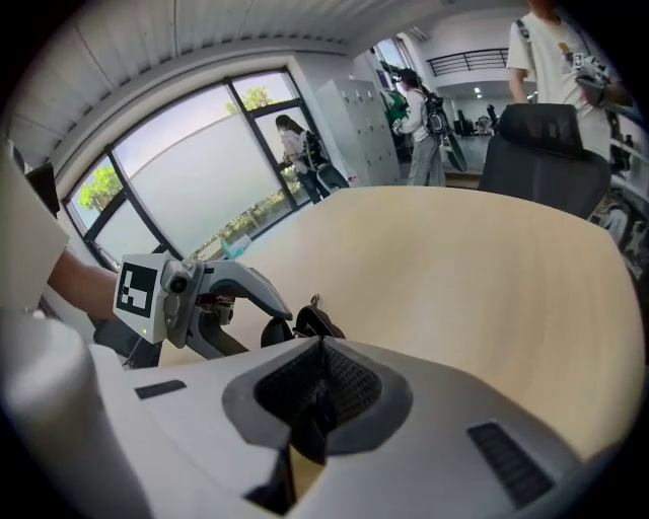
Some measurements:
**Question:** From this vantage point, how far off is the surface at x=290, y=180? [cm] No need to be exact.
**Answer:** About 207 cm.

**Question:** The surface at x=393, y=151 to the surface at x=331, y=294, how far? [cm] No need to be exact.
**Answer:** It comes to 279 cm.

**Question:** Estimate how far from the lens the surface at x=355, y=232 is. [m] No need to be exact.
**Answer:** It's roughly 0.38 m from the lens.

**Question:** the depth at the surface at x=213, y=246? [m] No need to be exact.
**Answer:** It's 1.22 m away.

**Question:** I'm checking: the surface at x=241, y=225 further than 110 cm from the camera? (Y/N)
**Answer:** Y

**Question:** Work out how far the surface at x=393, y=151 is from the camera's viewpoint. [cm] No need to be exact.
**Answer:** It's roughly 203 cm from the lens.

